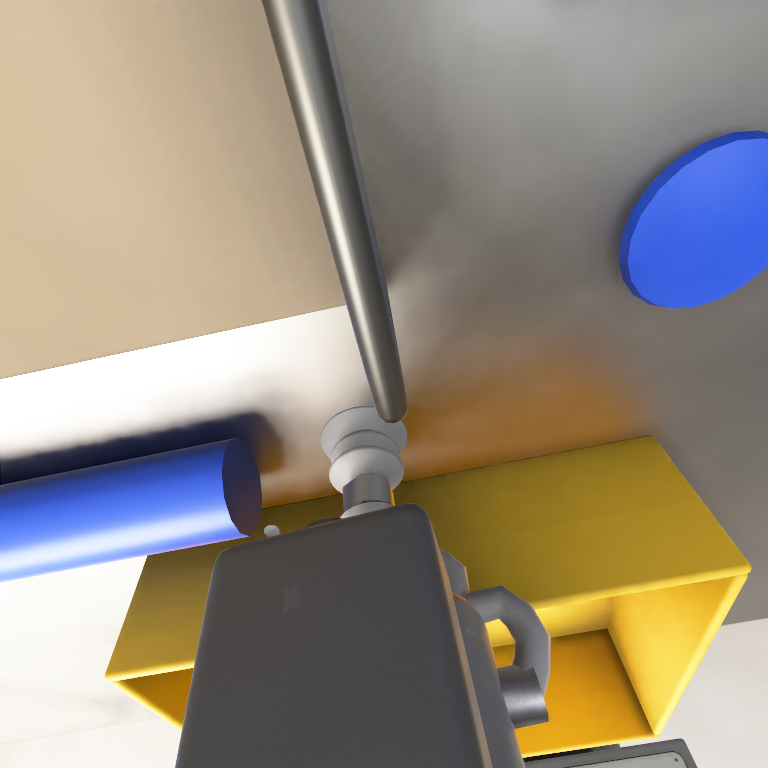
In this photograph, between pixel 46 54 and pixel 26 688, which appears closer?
pixel 46 54

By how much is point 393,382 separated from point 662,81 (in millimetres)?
76

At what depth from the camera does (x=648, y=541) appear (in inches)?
4.61

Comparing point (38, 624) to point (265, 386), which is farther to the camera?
point (38, 624)

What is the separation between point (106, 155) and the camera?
0.273 ft

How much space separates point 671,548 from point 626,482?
2.1cm

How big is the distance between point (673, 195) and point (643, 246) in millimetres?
11

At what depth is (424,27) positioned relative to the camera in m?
0.08

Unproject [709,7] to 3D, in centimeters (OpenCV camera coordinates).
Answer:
(5.5, -6.4, 7.9)

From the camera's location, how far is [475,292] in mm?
109

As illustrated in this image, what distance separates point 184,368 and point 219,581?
67 millimetres

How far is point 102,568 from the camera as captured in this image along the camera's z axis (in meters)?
0.16

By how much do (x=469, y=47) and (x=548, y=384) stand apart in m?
0.08

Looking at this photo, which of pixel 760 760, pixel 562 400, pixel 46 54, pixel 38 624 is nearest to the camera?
pixel 46 54

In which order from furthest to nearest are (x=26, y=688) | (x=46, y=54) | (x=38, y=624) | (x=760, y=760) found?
(x=760, y=760)
(x=26, y=688)
(x=38, y=624)
(x=46, y=54)

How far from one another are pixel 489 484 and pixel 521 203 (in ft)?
0.26

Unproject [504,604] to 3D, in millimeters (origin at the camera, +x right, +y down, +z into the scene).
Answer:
(23, 42, 88)

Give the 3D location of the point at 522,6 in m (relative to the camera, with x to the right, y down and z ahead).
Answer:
(0.023, -0.062, 0.077)

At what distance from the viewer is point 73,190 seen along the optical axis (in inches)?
3.39

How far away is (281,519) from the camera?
0.475 feet

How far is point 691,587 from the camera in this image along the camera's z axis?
132 millimetres

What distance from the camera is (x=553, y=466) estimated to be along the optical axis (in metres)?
0.14

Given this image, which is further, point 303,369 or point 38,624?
point 38,624
